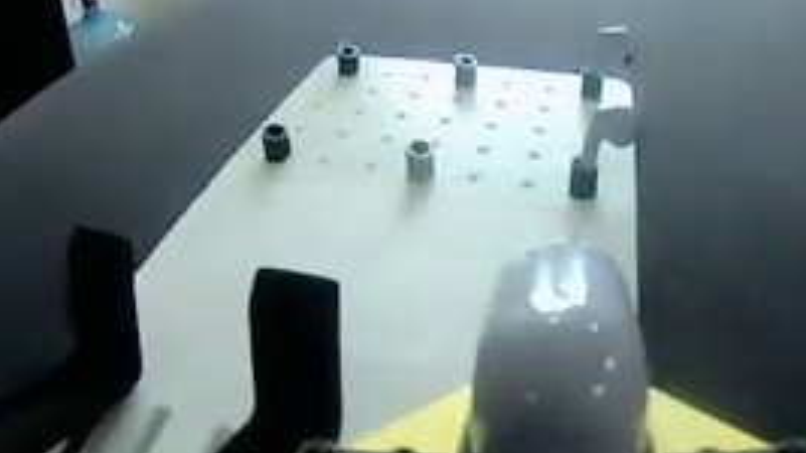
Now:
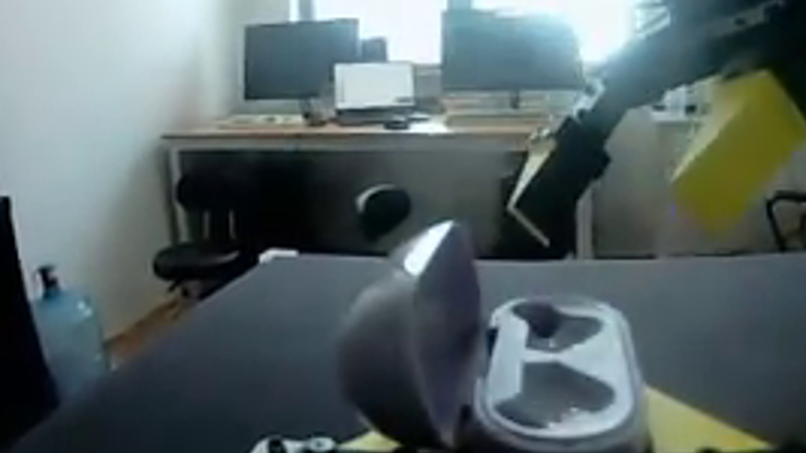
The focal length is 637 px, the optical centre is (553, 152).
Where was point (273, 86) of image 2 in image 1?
out of view
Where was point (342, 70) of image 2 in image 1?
out of view
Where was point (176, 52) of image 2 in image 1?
out of view
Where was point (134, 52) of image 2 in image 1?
out of view
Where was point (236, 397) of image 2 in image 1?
[299, 25]
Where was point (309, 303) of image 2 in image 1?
out of view
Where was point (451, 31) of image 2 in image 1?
out of view
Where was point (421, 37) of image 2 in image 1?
out of view
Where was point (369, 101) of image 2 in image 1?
out of view
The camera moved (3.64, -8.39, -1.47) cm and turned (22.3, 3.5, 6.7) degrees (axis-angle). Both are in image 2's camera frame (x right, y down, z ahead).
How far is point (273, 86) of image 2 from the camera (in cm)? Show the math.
Match in image 1: out of view, so can't triangulate
Depth by eye ≈ 264.9 cm
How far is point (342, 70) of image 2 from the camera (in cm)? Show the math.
Match in image 1: out of view, so can't triangulate
Depth by eye ≈ 249.1 cm
